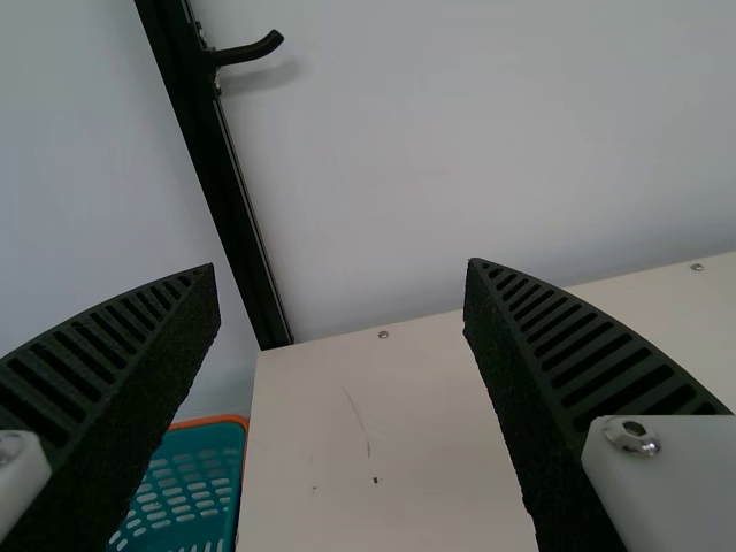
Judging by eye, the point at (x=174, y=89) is 435 mm from the camera.
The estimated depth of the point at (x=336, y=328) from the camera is 645 mm.
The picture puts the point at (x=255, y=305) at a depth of 558 mm.
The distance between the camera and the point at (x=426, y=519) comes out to 385 mm.
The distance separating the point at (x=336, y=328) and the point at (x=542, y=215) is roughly 323 mm.
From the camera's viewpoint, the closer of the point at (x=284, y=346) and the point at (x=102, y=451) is the point at (x=102, y=451).
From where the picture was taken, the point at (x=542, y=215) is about 600 mm away.
